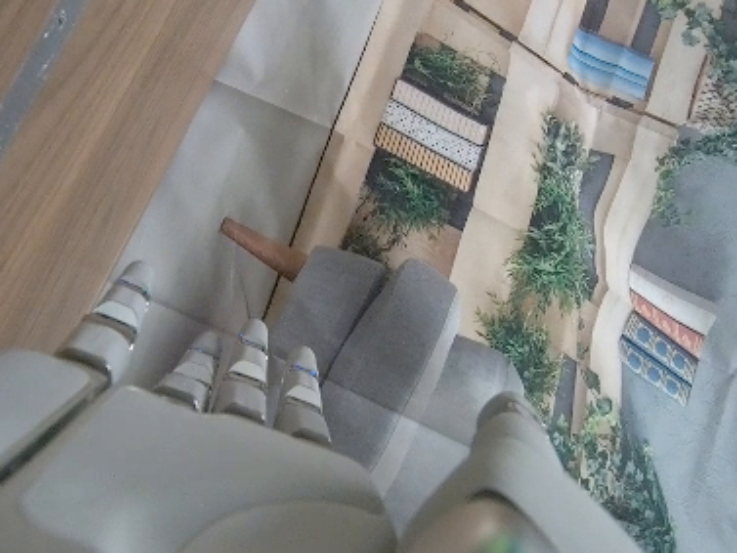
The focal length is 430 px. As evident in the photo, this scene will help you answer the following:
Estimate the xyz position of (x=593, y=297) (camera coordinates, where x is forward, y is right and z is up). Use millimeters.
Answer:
(561, 267, -27)

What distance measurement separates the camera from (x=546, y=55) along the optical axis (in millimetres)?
636

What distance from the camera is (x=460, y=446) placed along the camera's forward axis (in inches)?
18.90

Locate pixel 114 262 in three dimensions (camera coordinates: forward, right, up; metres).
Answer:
(0.411, -0.256, 0.013)

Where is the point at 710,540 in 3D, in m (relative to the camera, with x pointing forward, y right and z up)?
(0.613, 0.453, -0.329)

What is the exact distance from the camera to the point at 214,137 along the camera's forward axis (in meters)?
0.469

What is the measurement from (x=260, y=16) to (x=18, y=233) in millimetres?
360

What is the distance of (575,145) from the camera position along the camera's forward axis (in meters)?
0.624

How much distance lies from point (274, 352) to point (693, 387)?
56.8 cm

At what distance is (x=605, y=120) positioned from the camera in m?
0.651

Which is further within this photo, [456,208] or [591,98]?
[591,98]

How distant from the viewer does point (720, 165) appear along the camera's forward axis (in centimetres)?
65.7

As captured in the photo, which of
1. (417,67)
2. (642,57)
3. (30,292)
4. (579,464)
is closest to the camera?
(30,292)

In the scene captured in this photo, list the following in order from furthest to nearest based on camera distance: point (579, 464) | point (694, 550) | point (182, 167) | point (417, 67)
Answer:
point (694, 550) → point (417, 67) → point (579, 464) → point (182, 167)

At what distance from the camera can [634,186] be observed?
635 millimetres

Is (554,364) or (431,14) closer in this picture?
(554,364)

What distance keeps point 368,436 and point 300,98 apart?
352 mm

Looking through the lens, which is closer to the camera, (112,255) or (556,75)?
(112,255)

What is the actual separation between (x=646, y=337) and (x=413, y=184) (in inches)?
14.37

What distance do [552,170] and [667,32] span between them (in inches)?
11.31

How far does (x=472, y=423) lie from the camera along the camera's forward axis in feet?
1.557

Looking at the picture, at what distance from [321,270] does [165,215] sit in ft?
0.576

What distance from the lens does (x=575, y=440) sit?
499 mm
